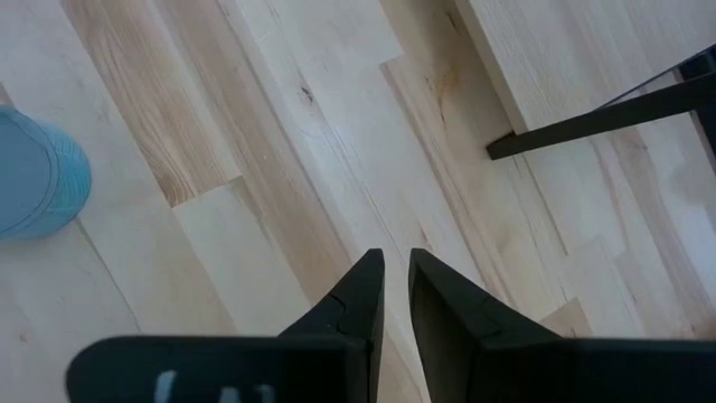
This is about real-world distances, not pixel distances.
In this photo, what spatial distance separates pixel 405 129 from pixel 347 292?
0.608ft

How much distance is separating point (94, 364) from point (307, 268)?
19.3 cm

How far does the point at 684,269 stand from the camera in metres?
0.299

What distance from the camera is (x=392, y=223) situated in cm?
24.0

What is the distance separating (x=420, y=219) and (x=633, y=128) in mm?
200

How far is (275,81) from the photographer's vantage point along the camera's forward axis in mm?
225

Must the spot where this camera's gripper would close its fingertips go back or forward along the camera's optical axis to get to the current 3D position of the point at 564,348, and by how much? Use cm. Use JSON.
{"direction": "back", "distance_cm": 7.2}

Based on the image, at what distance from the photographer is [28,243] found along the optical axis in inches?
7.49

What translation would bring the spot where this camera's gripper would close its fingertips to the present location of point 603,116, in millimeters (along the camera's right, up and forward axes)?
(96, 58, 53)

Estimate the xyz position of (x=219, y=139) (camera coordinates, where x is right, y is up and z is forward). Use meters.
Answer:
(-0.087, 0.039, 0.216)

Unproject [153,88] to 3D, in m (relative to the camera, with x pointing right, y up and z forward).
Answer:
(-0.122, 0.067, 0.208)

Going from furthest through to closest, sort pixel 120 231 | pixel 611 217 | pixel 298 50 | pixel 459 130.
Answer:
pixel 611 217, pixel 459 130, pixel 298 50, pixel 120 231

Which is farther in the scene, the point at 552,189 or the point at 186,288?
the point at 552,189

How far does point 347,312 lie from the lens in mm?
67

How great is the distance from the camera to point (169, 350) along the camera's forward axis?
0.034 meters

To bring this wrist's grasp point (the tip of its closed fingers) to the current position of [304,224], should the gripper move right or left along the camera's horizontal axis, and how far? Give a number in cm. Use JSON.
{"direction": "left", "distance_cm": 4.8}

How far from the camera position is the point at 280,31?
227 mm

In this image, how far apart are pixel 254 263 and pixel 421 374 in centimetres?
13.2

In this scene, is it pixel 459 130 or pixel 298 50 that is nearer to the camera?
pixel 298 50

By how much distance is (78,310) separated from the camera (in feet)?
0.639

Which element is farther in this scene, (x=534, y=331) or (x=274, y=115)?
(x=274, y=115)

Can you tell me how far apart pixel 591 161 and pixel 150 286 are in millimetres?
317

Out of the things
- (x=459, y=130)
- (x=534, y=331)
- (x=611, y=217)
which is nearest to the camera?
(x=534, y=331)

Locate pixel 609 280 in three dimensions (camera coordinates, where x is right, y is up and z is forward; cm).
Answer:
(19.0, -5.9, 28.1)

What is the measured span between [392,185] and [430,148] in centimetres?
3.8

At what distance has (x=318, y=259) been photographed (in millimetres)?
228

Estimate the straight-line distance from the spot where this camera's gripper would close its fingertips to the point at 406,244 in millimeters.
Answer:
134
